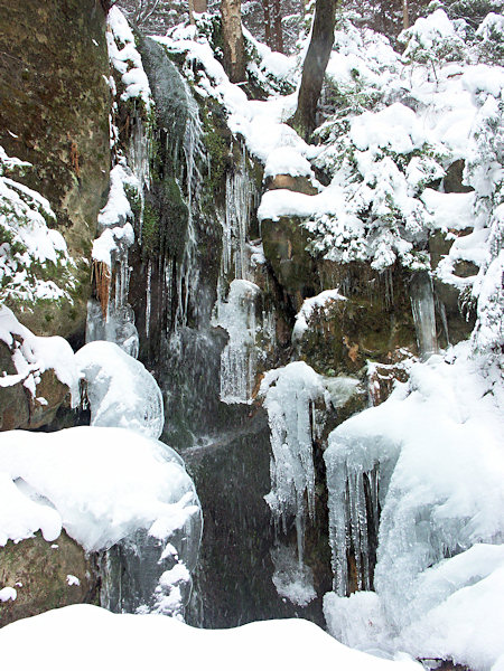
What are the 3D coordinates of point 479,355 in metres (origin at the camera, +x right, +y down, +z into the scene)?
(2.22, 0.19, 4.97)

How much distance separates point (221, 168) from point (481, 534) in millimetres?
6591

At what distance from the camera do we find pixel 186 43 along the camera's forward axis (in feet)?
30.2

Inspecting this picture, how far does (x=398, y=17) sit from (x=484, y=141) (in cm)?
1204

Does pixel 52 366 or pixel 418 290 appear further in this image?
pixel 418 290

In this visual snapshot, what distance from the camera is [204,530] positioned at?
25.3 ft

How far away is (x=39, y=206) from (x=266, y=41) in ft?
45.9

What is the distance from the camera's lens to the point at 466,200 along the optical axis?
25.1 ft

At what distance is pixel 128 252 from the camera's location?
22.1 ft

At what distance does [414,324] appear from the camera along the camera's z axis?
7375 millimetres

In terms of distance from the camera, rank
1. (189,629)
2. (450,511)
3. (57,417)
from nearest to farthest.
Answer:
(189,629) → (450,511) → (57,417)

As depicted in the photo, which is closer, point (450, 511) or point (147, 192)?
point (450, 511)

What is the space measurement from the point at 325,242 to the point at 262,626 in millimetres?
6561

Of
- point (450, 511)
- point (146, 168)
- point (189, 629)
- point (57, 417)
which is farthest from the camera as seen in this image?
point (146, 168)

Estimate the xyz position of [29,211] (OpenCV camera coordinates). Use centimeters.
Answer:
(-185, -103, 423)

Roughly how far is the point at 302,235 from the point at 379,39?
696 cm

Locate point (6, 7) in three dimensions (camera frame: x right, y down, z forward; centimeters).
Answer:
(-269, -359, 556)

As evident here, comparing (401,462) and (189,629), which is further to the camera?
(401,462)

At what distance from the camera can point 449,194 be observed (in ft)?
25.8

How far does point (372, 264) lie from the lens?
291 inches

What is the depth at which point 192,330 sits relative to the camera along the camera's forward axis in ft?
25.7

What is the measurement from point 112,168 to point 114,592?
5247 mm

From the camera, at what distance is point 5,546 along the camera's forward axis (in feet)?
10.1
